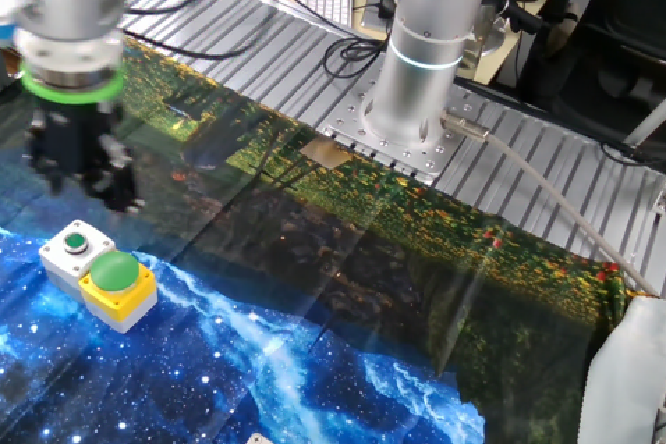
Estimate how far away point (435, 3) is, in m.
0.935
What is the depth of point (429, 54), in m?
1.001
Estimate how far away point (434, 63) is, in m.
1.012
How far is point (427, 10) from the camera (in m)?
0.948
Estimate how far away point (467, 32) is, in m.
0.991
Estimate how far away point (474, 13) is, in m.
0.965
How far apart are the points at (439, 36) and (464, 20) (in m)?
0.043
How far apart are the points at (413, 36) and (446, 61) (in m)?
0.071
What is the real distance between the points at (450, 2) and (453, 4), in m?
0.006
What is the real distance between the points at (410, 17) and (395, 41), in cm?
6.2
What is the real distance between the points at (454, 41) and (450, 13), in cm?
5.4
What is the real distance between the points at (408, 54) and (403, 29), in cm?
4.0
